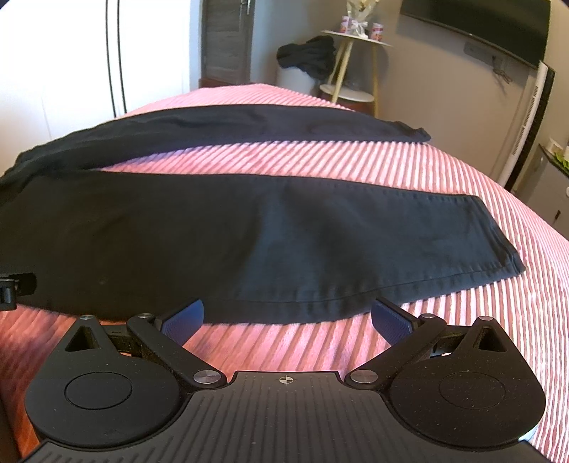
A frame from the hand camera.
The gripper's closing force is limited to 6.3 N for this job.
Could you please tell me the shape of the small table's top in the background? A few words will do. Round and flat
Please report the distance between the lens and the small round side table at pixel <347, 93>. Roughly 63.9 inches from the viewpoint.
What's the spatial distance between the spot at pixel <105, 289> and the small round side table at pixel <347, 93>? About 73.6 inches, straight-line.
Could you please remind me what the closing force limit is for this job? The closing force is limited to 6.3 N.
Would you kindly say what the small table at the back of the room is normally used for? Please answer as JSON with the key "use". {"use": "holding small items within easy reach"}
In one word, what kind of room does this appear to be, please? Bedroom
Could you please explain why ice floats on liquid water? Ice floats because it is less dense than liquid water.
